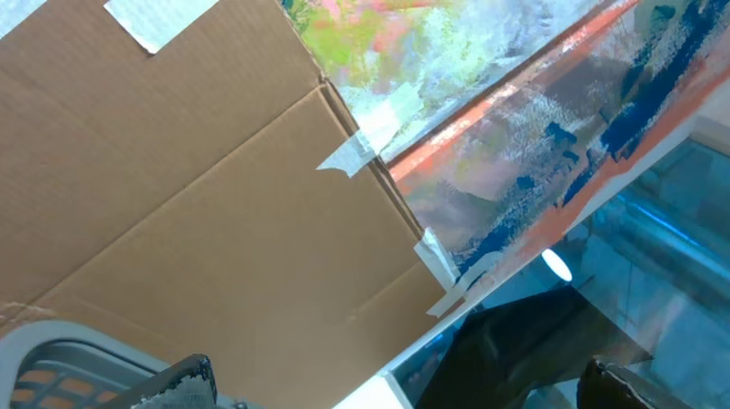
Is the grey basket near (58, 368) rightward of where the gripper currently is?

No.

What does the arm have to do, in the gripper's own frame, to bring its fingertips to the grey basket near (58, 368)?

291 millimetres left, 192 millimetres down, 198 millimetres forward.

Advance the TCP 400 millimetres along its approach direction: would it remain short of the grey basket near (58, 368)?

No.

